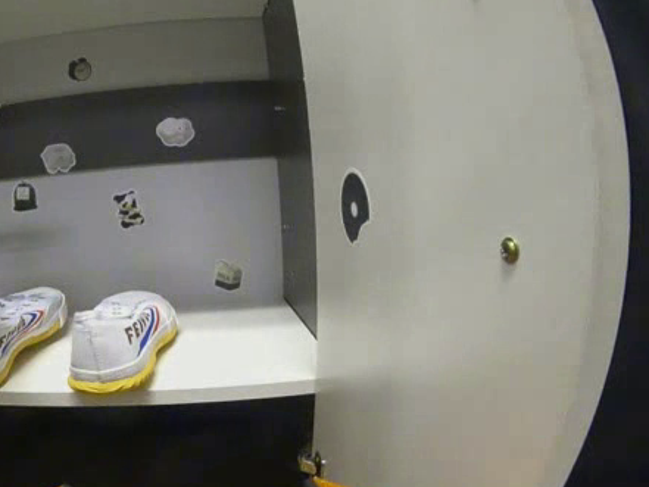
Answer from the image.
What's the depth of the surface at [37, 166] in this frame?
That's 21.0 in.
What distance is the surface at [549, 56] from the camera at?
4.2 in.
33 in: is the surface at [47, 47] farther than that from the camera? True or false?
false
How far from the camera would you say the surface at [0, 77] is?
19.6 in or so.
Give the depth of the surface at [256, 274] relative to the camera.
25.2 in.
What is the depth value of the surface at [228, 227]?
24.4 in, roughly.
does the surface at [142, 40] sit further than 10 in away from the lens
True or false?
true
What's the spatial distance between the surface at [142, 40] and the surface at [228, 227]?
About 12.6 in.
